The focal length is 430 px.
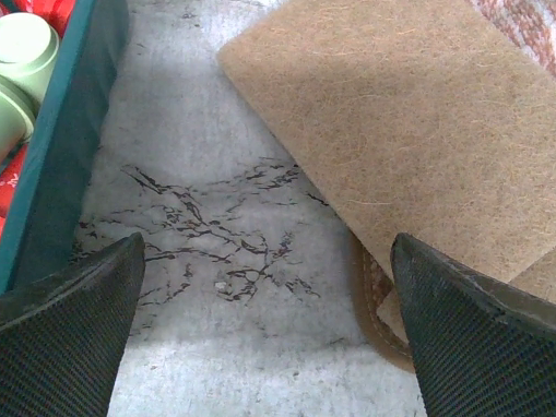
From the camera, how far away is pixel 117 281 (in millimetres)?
124

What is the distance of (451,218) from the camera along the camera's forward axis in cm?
16.0

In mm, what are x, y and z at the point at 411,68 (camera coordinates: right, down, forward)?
(55, -58, 175)

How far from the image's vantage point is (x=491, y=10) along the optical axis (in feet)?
0.668

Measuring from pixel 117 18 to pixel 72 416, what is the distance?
0.143 metres

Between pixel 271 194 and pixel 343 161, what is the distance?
3.5 centimetres

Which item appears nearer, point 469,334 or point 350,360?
point 469,334

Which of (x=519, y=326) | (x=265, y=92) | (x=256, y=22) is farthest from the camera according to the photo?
(x=256, y=22)

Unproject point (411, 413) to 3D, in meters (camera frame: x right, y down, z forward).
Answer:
(0.053, 0.081, 0.171)

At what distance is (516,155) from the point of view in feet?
0.528

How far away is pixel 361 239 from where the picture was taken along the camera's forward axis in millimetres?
165

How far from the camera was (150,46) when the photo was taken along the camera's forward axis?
7.79 inches

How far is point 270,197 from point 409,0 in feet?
0.342

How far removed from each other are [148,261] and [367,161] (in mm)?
98

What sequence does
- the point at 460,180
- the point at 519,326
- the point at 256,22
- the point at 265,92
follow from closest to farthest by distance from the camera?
the point at 519,326, the point at 460,180, the point at 265,92, the point at 256,22

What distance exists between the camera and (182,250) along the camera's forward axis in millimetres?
179

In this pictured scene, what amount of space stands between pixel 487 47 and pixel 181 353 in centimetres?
17.4

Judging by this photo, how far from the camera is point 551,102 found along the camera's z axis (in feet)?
0.536

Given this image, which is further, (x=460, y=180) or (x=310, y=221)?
(x=310, y=221)

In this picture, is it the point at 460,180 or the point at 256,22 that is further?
the point at 256,22

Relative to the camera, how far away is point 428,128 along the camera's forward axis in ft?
0.553

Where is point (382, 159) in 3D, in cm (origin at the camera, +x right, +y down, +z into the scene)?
(4.1, -1.9, 16.9)

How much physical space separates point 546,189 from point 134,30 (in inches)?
7.42
